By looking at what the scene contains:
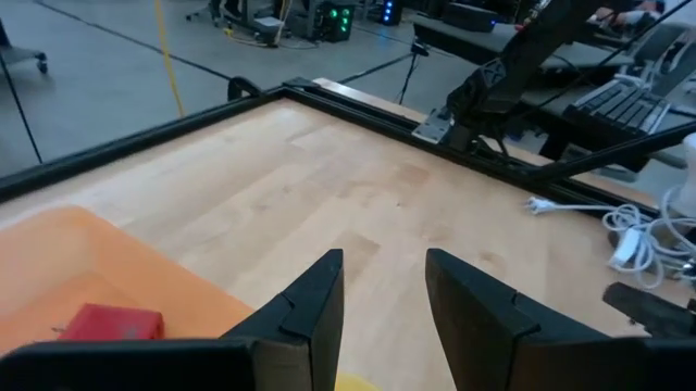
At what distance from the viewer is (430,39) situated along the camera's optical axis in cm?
105.2

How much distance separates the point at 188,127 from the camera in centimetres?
54.1

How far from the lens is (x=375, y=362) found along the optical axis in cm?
29.3

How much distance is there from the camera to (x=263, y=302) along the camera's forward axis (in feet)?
1.05

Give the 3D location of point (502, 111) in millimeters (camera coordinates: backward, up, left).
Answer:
(-576, 145, -250)

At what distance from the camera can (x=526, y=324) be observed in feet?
0.20

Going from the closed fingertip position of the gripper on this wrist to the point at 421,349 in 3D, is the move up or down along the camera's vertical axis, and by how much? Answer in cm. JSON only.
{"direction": "down", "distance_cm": 11.4}

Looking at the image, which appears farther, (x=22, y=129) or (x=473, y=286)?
(x=22, y=129)

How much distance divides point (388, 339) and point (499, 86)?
0.42 metres

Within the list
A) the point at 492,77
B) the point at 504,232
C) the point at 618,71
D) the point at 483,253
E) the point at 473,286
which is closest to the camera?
the point at 473,286

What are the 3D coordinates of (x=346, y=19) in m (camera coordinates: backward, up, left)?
(-4.821, 2.484, 0.063)

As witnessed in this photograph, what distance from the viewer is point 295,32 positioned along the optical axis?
467.9 centimetres

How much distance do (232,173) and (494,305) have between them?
0.45 metres

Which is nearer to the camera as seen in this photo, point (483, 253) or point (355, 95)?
point (483, 253)

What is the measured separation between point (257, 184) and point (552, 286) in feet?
1.26

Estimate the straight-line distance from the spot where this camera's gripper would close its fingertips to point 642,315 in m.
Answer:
0.28

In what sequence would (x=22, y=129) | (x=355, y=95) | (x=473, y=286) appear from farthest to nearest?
(x=22, y=129) → (x=355, y=95) → (x=473, y=286)

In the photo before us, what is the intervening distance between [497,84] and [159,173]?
0.50 metres

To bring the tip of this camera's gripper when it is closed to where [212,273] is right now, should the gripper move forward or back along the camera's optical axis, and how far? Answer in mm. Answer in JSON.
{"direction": "forward", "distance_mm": 228}

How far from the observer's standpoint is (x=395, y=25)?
5.98m

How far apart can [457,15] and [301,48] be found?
373.7 centimetres

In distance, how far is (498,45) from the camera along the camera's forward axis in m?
0.92

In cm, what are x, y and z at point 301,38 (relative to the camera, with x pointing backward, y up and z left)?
(-469.2, 215.4, 65.7)

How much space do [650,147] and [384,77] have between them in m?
3.69

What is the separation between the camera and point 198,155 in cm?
49.6

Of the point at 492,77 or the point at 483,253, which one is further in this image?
the point at 492,77

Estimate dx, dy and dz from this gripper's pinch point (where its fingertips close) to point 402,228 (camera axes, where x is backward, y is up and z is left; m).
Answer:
(-0.335, -0.018, -0.055)
